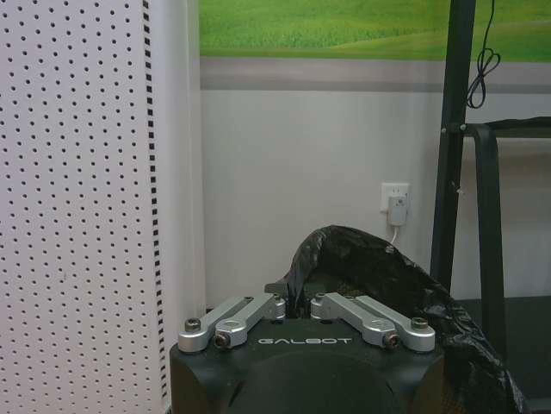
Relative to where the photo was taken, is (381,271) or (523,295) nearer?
(381,271)

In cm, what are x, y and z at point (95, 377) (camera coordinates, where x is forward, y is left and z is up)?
(46.4, 25.1, -22.6)

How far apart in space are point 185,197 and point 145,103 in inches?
5.75

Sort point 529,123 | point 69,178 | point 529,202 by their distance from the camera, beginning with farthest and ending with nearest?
point 529,202 > point 529,123 > point 69,178

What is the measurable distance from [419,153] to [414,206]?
154 mm

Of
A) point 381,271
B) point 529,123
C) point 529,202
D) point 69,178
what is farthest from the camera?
point 529,202

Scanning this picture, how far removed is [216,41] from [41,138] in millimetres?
618

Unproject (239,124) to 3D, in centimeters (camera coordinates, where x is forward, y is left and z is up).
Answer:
(93.5, 10.4, 24.4)

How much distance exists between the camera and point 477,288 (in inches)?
41.56

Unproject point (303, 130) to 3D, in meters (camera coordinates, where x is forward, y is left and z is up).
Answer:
(0.949, -0.073, 0.230)

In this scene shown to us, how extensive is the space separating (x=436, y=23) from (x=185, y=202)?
34.44 inches

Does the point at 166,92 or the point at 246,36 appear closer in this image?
the point at 166,92

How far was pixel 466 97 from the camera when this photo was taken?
818 millimetres

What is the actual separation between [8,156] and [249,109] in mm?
615

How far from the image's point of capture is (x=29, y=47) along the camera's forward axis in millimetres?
394

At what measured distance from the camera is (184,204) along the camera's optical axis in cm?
49.6

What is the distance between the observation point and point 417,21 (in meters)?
0.92

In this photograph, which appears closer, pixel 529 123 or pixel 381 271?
pixel 381 271

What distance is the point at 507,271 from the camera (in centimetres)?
105.8

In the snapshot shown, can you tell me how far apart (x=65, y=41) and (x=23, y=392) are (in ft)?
1.51

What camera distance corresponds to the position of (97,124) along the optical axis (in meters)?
0.41

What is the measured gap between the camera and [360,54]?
3.036 ft

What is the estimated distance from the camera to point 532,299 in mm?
1016
